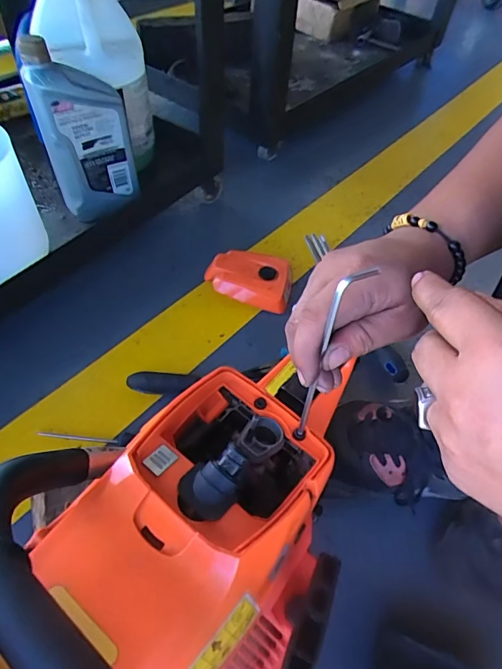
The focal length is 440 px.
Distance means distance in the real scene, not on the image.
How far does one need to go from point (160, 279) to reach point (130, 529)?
18.63 inches

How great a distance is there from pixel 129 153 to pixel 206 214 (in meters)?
0.187

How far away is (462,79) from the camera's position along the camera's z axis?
1670 millimetres

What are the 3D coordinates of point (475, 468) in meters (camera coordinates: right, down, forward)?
(0.095, 0.057, 0.185)

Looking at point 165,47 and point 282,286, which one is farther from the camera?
point 165,47

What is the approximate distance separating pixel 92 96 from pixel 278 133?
1.322 feet

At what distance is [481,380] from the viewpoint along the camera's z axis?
0.577ft

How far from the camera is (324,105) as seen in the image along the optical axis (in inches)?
35.42

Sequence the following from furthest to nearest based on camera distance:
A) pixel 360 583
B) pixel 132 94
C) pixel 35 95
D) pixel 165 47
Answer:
pixel 165 47
pixel 132 94
pixel 35 95
pixel 360 583

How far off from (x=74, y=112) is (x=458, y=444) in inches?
22.25

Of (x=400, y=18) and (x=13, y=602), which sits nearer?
(x=13, y=602)

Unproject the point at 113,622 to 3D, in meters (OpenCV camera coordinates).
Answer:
(-0.071, 0.148, 0.225)

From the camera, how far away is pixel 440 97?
5.346 feet

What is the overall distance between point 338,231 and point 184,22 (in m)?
0.610

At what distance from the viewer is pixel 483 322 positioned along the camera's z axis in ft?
0.602

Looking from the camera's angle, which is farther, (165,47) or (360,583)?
(165,47)

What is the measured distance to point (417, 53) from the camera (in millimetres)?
1145

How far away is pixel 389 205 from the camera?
0.839 meters

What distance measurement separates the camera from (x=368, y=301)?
10.40 inches

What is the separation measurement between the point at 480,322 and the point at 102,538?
224mm

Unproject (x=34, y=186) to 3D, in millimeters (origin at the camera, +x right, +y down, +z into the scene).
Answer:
(-352, -241, 710)

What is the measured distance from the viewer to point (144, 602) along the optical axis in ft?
0.752

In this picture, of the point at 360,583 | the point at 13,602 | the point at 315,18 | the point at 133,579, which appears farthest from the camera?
the point at 315,18
